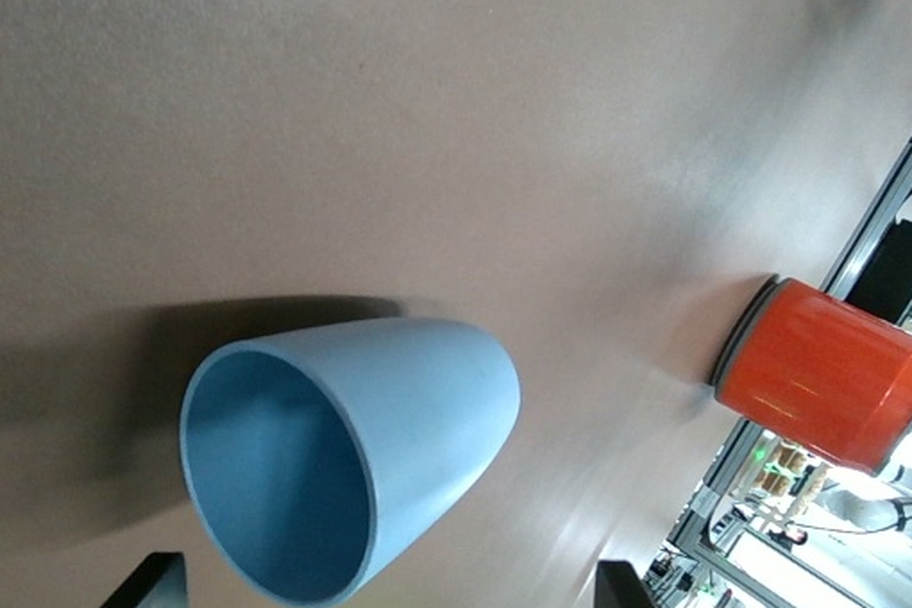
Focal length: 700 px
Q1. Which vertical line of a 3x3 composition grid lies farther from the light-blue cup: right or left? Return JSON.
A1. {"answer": "right"}

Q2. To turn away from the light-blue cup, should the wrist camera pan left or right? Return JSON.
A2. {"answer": "right"}

